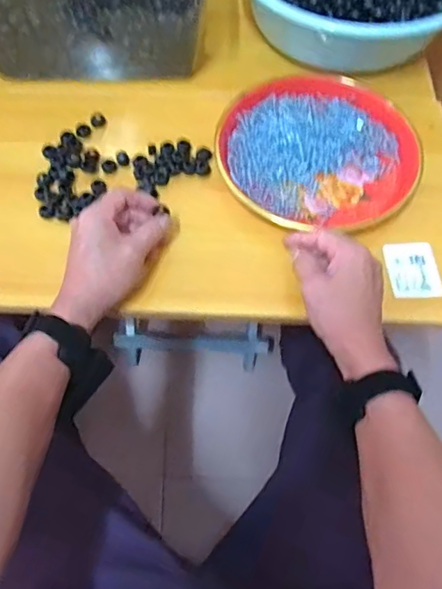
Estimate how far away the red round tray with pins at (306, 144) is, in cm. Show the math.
Endpoints: (215, 153), (421, 153)
True size ≈ 23.2 cm
Size in pixels = 421 − 215 = 206 px
Focal length ≈ 520 px
Distance = focal length × true size ÷ size in pixels = 520 × 23.2 ÷ 206 = 58.6 cm
